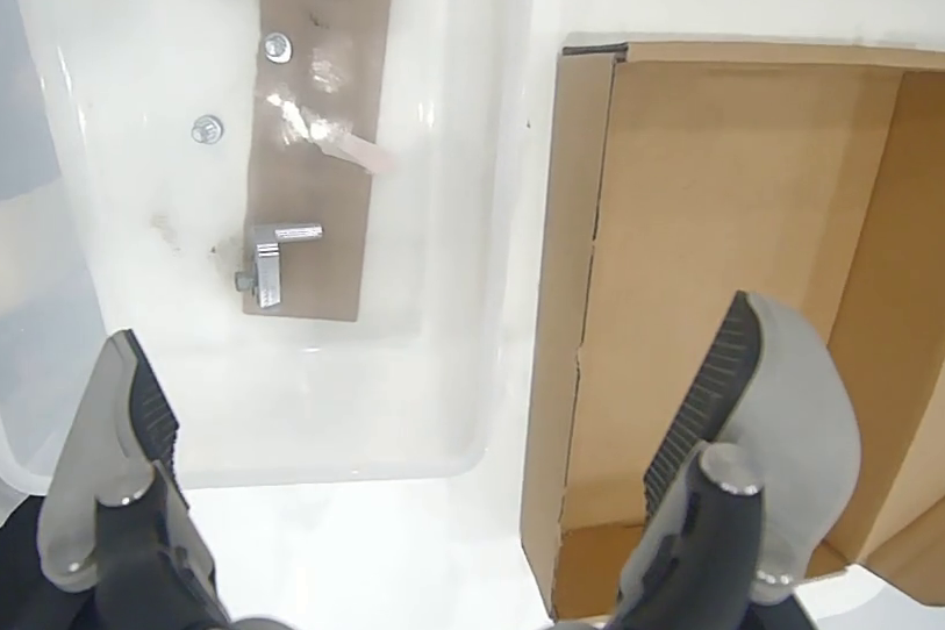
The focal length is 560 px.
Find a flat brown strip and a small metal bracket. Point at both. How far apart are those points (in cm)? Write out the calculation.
Flat brown strip: at (326, 1), depth: about 24.9 cm
Small metal bracket: at (272, 259), depth: about 28.7 cm
Gap in the image plane: about 11.9 cm
Depth gap = 28.7 - 24.9 = 3.8 cm
Total distance = sqrt(gap in the image plane^2 + depth gap^2) = sqrt(11.9^2 + 3.8^2) = 12.5 cm
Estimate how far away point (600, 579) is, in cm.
35.5
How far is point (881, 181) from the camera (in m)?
0.318
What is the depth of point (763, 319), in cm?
9.5
